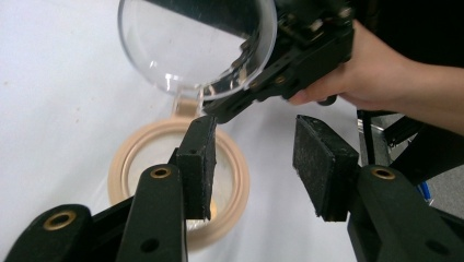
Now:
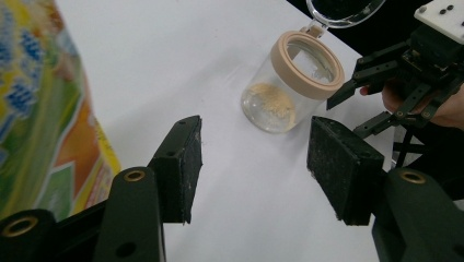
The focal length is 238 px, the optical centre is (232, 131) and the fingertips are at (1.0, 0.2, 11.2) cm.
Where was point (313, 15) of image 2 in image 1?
[173, 92]
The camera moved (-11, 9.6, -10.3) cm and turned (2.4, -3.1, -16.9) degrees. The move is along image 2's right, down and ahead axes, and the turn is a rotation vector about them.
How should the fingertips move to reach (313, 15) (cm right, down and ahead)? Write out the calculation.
Match in image 1: (173, 92)
Lens distortion: small
Without the rotation = (173, 92) rotated by (-2.4, 3.1, 16.9) degrees = (199, 89)
Disparity in x = 199 - 313 = -114 px
Pixels from centre = 199 - 232 = -33 px
Depth = (focal length × move right - pixels from centre × move ahead) / disparity = (238 × (-11) - (-33) × (-10.3)) / (-114) = (-2618 - 339.9) / (-114) = -2957.9 / (-114) = 25.9 cm
Right of the camera ≈ 9.0 cm
Down from the camera ≈ -12.7 cm
Offset = (right, down, depth) - fingertips = (9.0, -12.7, 25.9) - (1.0, 0.2, 11.2) = (8.0, -12.9, 14.7) cm
Would closing now pinch that exact spot? no
